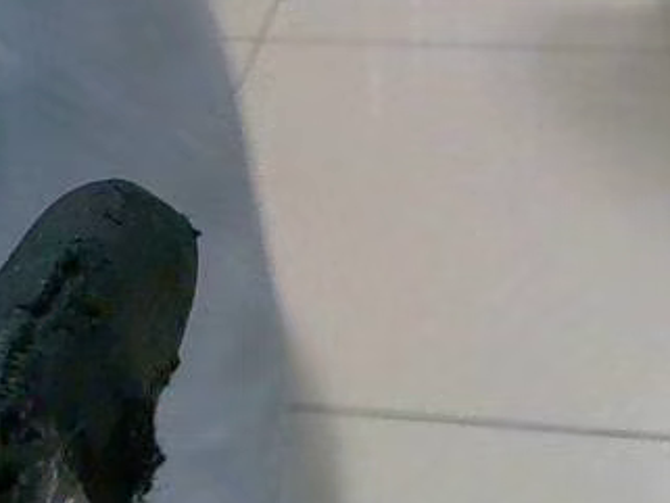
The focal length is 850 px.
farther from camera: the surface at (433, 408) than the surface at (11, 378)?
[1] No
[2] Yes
2

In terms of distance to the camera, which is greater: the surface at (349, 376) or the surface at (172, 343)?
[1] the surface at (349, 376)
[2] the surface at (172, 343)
1

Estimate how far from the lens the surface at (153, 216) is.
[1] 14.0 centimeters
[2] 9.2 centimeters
2

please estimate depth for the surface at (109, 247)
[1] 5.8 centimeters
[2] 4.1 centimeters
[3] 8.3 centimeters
3

